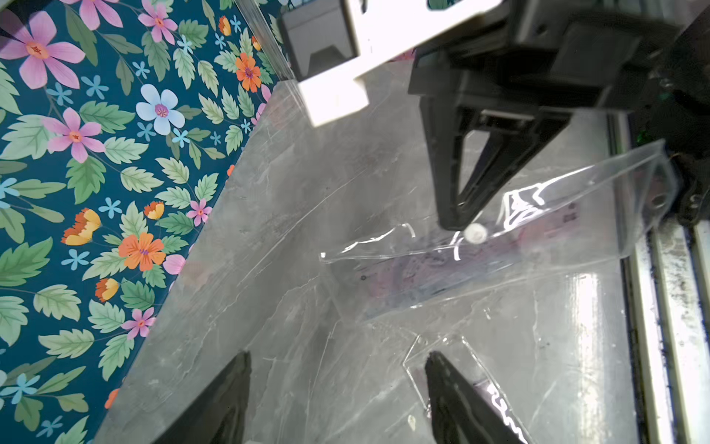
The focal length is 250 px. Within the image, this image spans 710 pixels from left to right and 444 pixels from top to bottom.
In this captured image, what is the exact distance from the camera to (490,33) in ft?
0.334

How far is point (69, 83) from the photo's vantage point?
15.49 inches

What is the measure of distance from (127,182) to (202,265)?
0.199m

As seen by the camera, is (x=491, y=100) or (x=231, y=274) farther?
(x=231, y=274)

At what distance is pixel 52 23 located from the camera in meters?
0.371

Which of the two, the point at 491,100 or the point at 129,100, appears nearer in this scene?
the point at 491,100

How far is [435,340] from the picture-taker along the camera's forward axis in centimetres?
31.5

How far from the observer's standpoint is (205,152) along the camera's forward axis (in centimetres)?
59.5

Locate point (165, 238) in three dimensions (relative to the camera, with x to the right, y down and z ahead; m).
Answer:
(-0.382, 0.030, 0.536)

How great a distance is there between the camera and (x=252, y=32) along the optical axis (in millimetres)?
669

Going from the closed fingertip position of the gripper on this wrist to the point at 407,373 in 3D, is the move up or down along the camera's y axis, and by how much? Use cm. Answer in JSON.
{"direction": "down", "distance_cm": 12.6}

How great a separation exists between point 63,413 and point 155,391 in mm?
155

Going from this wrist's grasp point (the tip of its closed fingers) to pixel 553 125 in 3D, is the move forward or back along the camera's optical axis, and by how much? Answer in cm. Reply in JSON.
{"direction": "forward", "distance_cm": 2.5}

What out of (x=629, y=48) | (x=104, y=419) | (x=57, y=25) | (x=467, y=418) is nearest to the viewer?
(x=467, y=418)

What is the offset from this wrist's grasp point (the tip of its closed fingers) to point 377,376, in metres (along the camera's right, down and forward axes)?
(0.044, 0.135, 0.226)

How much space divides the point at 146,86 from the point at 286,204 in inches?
13.43

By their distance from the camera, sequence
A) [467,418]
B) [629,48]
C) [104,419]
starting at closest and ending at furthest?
1. [467,418]
2. [629,48]
3. [104,419]

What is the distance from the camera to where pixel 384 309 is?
35.4 cm

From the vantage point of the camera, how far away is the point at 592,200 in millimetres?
320

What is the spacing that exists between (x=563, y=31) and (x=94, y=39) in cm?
63.1

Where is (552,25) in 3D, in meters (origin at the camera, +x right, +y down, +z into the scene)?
(0.078, -0.068, 0.091)

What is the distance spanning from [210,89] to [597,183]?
74.7 cm

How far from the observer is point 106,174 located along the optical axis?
443 millimetres

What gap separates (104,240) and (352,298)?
0.459 m

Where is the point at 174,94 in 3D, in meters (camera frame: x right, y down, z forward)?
(-0.358, -0.256, 0.526)

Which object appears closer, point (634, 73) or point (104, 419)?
point (634, 73)

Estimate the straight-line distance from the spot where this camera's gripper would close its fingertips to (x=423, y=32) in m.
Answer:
0.128
